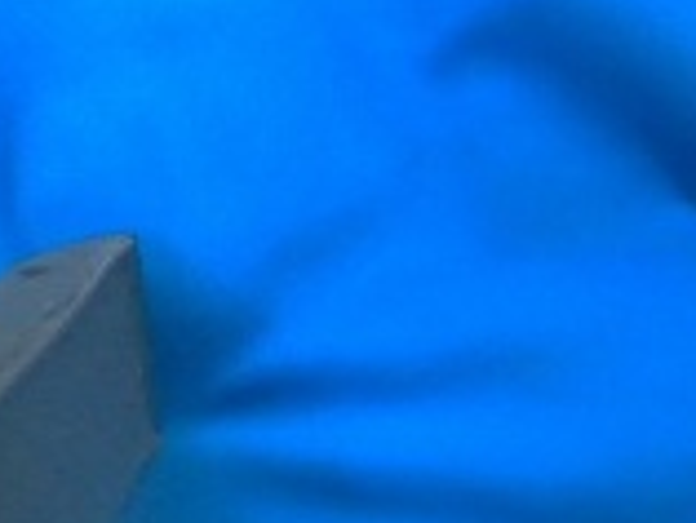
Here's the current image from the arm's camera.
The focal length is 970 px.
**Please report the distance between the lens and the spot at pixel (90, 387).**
3.2 in

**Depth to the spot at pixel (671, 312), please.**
3.7 in

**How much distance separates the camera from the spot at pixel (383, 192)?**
3.9 in

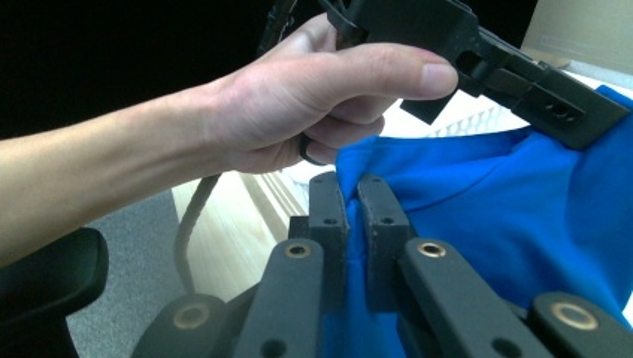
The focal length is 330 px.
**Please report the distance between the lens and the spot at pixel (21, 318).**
8.7 in

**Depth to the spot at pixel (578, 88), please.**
5.1 in

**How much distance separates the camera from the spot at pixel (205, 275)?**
11.4 in

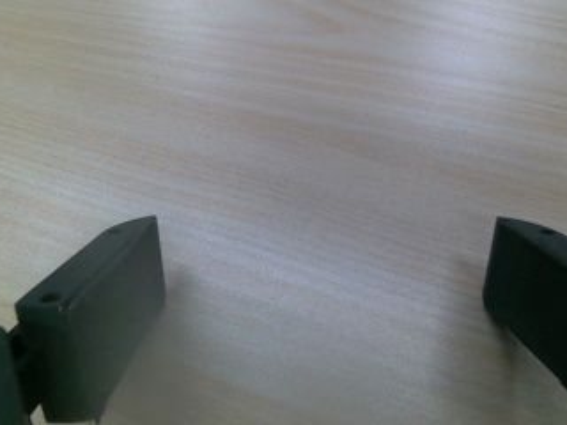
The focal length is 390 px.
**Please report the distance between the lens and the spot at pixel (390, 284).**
4.0 in

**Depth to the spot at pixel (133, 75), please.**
5.5 in

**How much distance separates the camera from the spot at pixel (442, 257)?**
4.1 in

